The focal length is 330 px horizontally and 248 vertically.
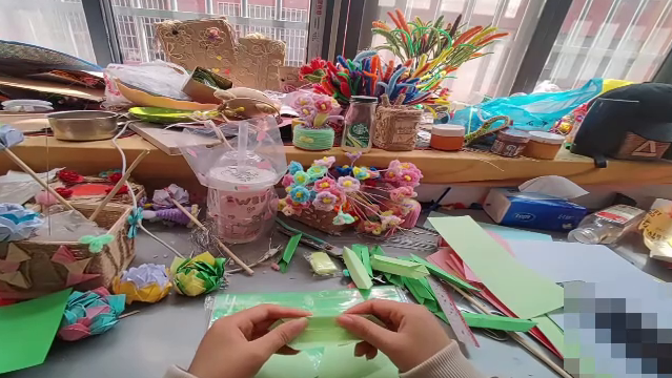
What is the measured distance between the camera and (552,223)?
2.088ft

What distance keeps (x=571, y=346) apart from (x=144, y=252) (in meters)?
0.53

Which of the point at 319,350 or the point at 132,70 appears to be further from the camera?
the point at 132,70

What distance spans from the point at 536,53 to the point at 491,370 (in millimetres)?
1296

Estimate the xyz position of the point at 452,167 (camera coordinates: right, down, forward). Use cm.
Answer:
(21.4, -5.4, 61.7)

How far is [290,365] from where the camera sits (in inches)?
11.71

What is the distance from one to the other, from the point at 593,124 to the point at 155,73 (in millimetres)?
938

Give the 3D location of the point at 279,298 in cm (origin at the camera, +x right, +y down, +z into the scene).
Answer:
(-6.6, 16.8, 39.0)

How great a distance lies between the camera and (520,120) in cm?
69.3

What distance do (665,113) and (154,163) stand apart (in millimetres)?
964

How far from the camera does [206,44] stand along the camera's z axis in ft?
3.22

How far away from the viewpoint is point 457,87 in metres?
1.12

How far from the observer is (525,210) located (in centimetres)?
63.1

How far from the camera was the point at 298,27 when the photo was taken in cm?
102.8

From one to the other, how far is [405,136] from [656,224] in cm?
53.2

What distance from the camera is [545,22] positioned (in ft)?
3.60

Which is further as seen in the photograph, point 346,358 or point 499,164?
point 499,164

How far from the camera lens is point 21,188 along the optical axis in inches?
17.94

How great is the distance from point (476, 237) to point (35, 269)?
54.1cm

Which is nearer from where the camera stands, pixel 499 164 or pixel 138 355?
pixel 138 355

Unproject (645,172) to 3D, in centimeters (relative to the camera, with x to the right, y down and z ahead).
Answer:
(62.0, -4.7, 68.7)
